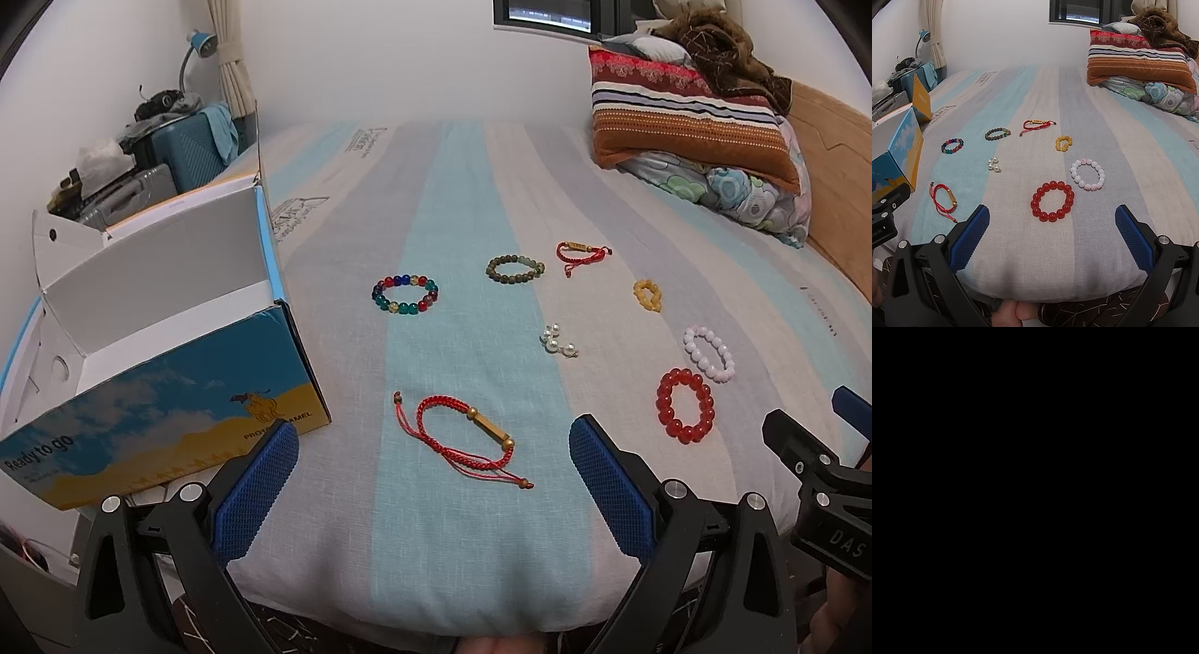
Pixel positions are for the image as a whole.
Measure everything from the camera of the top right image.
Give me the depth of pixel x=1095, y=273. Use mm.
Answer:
156 mm
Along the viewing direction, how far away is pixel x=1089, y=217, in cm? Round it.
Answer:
22 cm
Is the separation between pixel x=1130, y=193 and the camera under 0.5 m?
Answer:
yes
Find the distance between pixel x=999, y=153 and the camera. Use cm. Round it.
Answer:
34 cm
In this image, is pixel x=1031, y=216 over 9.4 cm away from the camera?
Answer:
yes
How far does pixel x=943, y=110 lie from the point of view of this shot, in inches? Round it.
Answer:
24 in
